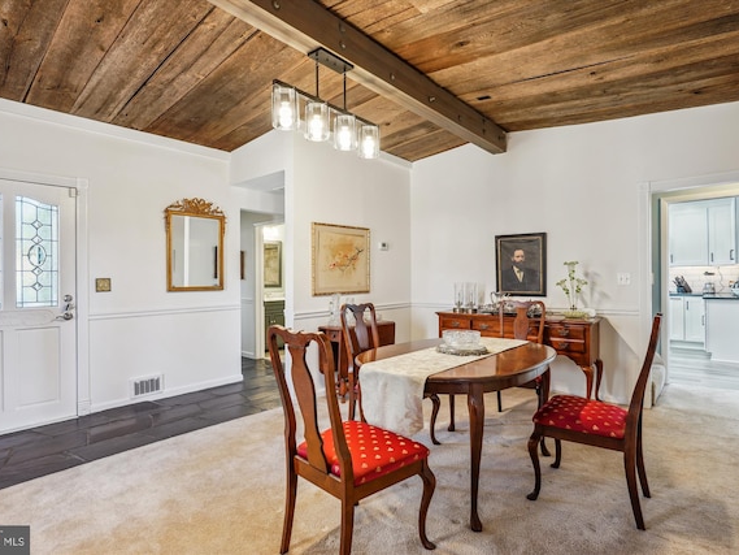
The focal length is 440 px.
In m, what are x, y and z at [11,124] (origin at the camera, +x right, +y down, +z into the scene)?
(-2.75, -1.17, 3.32)

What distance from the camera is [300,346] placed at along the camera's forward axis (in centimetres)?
167

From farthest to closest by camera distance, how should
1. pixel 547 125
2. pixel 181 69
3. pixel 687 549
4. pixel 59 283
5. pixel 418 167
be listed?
pixel 418 167 > pixel 547 125 > pixel 59 283 > pixel 181 69 > pixel 687 549

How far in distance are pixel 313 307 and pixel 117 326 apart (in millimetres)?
1793

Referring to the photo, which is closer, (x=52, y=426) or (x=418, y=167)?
(x=52, y=426)

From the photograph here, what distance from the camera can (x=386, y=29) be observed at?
271cm

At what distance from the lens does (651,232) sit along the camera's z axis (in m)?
4.21

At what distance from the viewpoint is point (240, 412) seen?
12.6 feet

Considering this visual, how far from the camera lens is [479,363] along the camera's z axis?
2.46 m

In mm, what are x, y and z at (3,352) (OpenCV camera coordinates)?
(-2812, 578, 3319)

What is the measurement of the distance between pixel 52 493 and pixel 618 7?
4107 millimetres

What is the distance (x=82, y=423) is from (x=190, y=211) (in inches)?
84.3

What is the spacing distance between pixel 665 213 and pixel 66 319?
5991 millimetres

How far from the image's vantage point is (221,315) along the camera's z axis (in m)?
4.82

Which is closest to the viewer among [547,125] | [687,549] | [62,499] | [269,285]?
[687,549]

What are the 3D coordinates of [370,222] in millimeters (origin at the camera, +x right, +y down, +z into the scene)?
(10, -620, 5050)

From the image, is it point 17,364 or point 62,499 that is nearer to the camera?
point 62,499

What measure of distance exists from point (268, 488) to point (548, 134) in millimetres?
4151

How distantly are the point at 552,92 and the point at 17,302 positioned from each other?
460 centimetres

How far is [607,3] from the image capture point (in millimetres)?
2442

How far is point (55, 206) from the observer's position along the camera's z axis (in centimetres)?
359

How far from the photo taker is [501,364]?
7.91ft

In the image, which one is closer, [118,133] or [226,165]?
[118,133]
